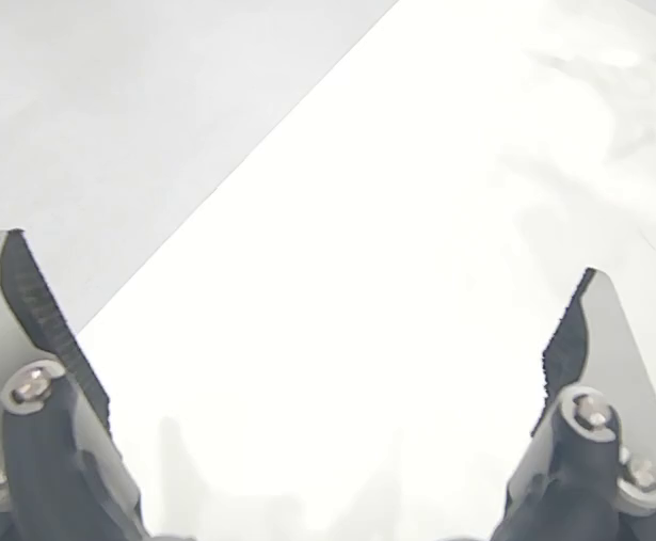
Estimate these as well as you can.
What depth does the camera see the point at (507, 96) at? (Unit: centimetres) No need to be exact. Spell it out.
forty-six centimetres

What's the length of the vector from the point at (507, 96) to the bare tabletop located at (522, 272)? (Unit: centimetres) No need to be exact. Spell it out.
eighteen centimetres

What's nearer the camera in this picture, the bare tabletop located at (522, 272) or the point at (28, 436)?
the point at (28, 436)

